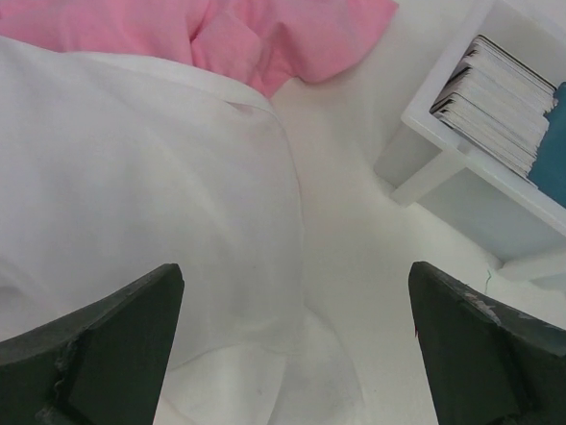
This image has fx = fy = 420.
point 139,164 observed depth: 183 mm
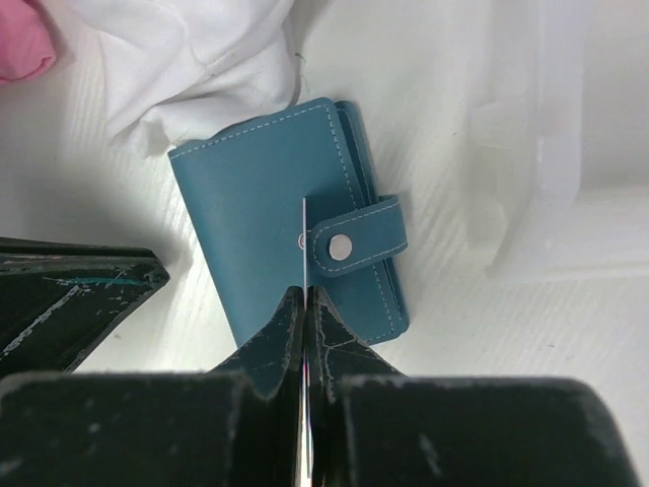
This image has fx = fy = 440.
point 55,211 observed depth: 208 mm
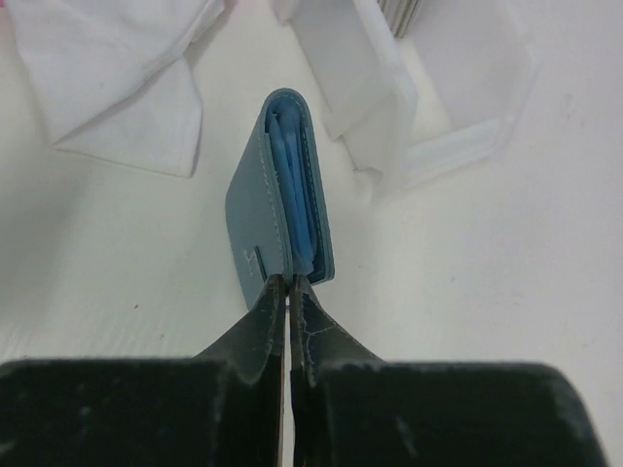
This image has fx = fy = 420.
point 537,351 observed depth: 325 mm
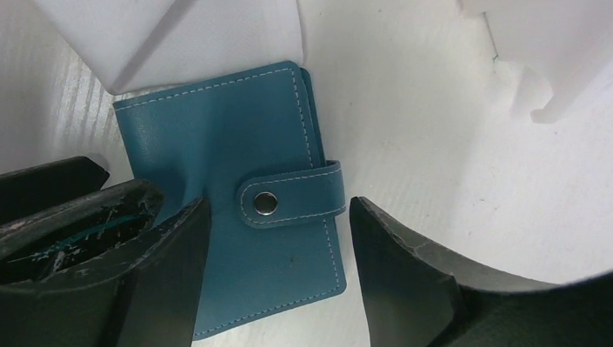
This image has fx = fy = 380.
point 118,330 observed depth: 66 mm
